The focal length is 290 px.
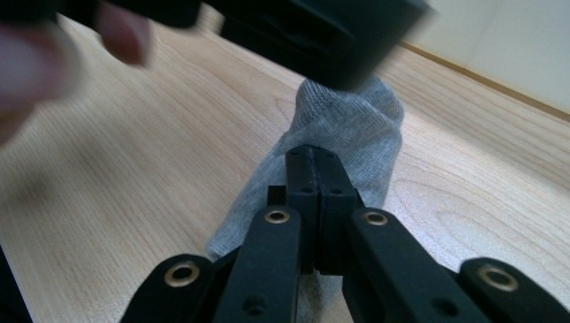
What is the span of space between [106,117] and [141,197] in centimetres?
6.0

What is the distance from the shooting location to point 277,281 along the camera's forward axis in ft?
0.164

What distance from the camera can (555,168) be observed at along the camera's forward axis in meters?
0.127

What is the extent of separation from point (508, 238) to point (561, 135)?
65 millimetres

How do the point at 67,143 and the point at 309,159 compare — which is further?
the point at 67,143

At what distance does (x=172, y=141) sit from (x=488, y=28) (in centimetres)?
16.2

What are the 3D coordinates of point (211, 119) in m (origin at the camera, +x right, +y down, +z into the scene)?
(-0.039, -0.023, 0.157)

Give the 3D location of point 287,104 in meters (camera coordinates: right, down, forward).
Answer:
(0.001, -0.031, 0.159)

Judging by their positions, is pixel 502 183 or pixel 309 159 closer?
pixel 309 159

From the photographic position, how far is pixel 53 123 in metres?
0.162

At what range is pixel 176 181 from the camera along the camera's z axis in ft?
0.449

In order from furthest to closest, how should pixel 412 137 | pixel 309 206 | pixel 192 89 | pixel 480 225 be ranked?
pixel 192 89, pixel 412 137, pixel 480 225, pixel 309 206

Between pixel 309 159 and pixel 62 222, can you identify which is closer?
pixel 309 159

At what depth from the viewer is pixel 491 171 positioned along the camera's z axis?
12.9 centimetres

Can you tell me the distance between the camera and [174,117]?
0.522 ft

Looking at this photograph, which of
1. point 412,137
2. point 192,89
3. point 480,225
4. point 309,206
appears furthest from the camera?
point 192,89

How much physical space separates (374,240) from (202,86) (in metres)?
0.142

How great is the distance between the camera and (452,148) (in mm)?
136

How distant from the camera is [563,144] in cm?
13.4

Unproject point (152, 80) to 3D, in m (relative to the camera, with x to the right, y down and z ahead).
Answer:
(-0.080, -0.049, 0.177)

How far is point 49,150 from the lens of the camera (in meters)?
0.152

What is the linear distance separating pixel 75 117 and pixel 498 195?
0.706 ft
